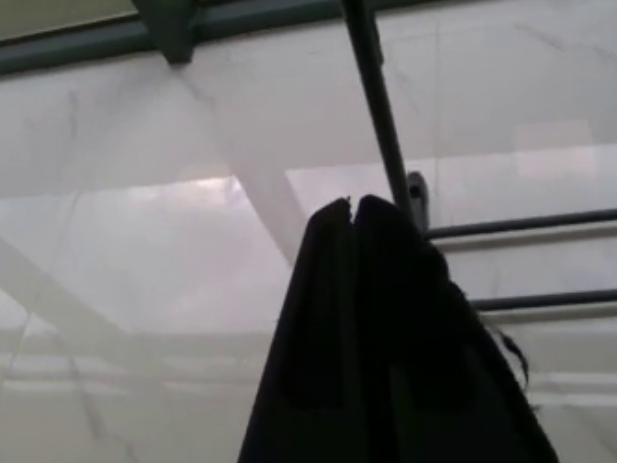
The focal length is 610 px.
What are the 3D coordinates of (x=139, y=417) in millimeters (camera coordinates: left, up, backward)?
(287, -316, -1021)

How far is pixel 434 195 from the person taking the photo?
3.675 ft

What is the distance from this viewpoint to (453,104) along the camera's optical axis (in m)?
1.230

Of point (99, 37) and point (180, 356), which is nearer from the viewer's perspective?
point (180, 356)

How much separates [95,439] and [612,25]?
4.145ft

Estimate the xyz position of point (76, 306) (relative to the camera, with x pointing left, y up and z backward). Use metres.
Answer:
(0.458, -0.149, -1.189)

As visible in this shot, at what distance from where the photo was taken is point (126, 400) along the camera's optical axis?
3.422 ft

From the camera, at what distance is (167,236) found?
48.40 inches

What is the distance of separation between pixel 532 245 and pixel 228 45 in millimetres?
918

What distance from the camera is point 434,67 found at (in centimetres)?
130.1

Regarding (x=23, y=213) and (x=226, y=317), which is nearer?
(x=226, y=317)

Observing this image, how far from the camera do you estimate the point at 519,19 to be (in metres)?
1.318

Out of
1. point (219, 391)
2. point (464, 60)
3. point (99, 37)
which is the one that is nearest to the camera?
point (219, 391)

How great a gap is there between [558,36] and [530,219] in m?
0.483

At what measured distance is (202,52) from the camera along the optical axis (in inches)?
60.71

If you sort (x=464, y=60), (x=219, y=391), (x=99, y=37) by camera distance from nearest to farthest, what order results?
(x=219, y=391) → (x=464, y=60) → (x=99, y=37)

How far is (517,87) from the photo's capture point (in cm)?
121.2

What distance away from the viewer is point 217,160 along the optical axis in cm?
131.4

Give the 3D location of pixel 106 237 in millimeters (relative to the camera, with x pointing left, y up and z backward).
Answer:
(426, -14, -1270)

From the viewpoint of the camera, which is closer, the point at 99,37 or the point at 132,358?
the point at 132,358

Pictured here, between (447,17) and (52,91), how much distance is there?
1.035 m

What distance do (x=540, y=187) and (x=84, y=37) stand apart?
4.045 feet

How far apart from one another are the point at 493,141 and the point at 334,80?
0.395m
